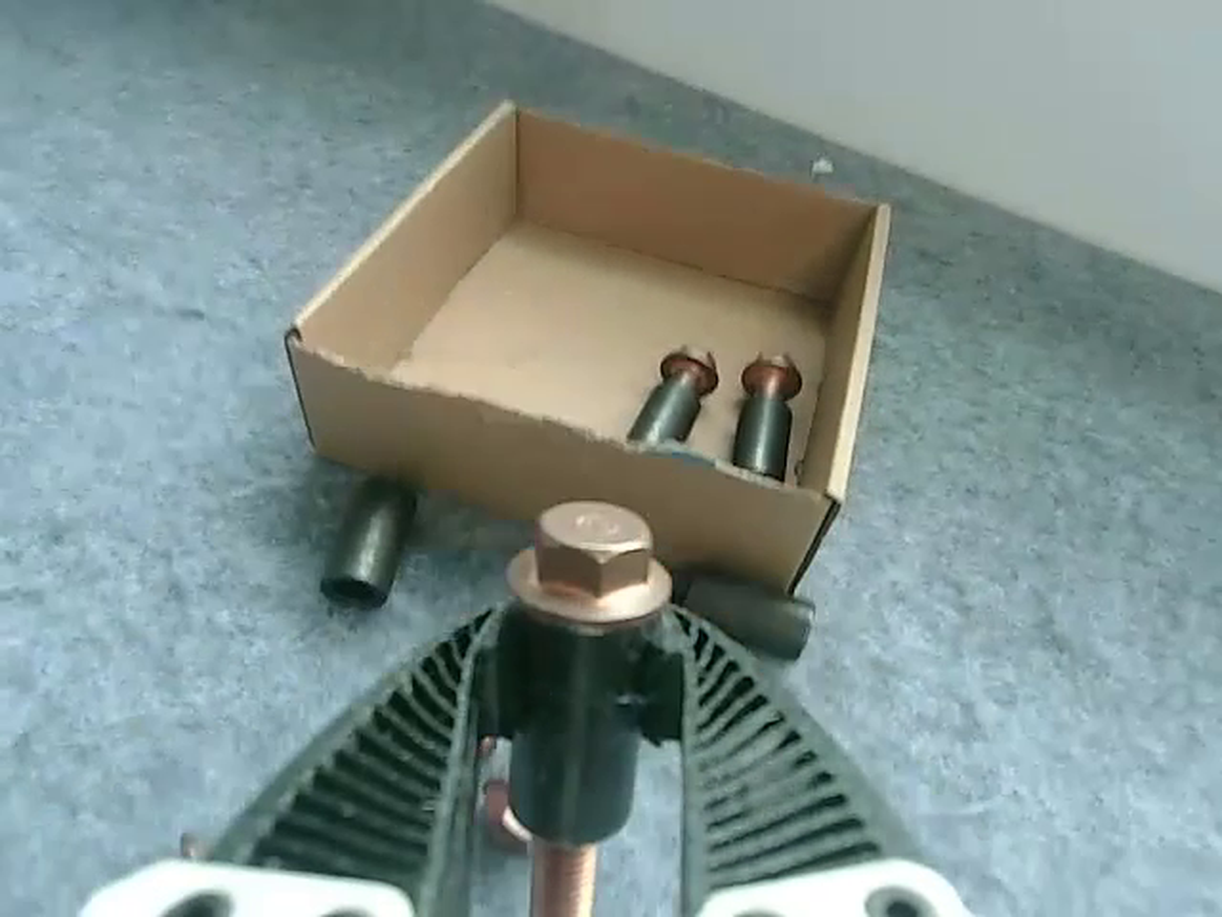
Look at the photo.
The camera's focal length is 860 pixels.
> Does the cardboard box at x=478, y=358 measure narrower than 40 centimeters?
A: Yes
B: No
A
> Would a robot that picked up the cardboard box at x=478, y=358 and carried it to the copper bolt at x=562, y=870 need to move it farther from the camera or closer to the camera?
A: closer
B: farther
A
> The cardboard box at x=478, y=358 stays where it is. Does the copper bolt need to move up or down in the image to get there?
A: up
B: down
A
